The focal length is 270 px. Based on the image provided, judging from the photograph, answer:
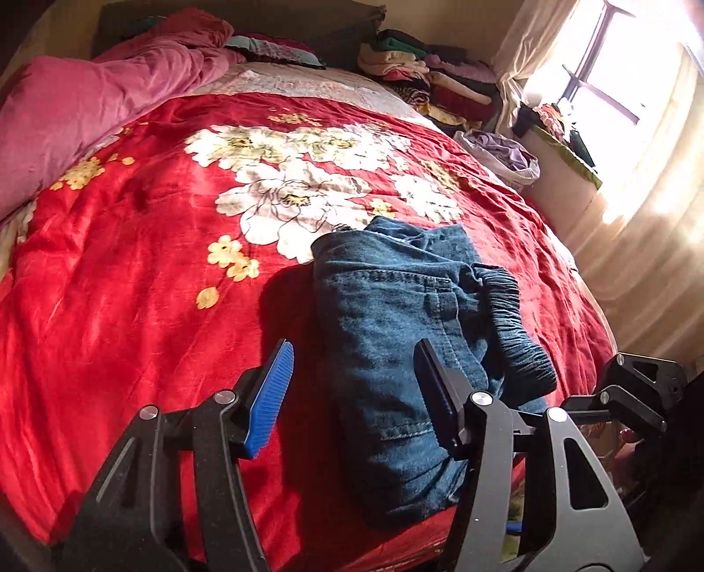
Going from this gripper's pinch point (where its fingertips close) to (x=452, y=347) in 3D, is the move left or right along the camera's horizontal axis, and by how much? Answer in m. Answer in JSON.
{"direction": "right", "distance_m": 0.062}

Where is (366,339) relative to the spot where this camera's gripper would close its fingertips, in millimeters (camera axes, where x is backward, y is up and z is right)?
(-16, 3, 8)

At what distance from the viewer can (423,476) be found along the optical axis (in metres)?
0.106

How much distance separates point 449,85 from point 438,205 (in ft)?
5.158

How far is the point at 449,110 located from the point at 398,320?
1839 millimetres

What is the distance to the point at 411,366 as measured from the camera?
14.1 centimetres

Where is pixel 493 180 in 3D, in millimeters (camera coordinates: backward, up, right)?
(-532, 232, 327)

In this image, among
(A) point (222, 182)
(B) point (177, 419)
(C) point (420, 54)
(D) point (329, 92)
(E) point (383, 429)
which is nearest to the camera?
(B) point (177, 419)

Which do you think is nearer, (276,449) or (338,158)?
(276,449)

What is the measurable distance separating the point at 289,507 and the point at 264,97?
0.680m

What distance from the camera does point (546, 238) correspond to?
41.3 centimetres

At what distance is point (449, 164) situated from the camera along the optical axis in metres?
0.469

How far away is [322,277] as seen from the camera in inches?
6.90

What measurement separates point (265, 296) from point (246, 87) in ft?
2.491

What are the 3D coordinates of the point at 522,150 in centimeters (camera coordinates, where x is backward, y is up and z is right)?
(-134.9, 84.0, 110.0)

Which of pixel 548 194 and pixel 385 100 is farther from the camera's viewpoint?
pixel 548 194

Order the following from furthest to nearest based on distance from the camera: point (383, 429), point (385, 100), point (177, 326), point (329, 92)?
1. point (385, 100)
2. point (329, 92)
3. point (177, 326)
4. point (383, 429)

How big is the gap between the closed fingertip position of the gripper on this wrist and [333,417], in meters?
0.051

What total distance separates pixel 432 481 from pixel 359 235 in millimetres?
161

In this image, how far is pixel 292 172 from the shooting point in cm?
29.1

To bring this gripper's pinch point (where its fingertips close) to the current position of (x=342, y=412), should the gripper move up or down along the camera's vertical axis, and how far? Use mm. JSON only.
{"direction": "down", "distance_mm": 34}

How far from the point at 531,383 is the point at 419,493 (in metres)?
0.094

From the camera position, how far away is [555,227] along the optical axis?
1304 millimetres

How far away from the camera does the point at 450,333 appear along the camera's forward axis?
16.4 cm

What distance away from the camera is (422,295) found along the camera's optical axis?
0.562 ft

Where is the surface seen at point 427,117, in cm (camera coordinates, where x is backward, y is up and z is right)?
(-143.2, 102.6, 47.9)

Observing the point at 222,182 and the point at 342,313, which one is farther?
the point at 222,182
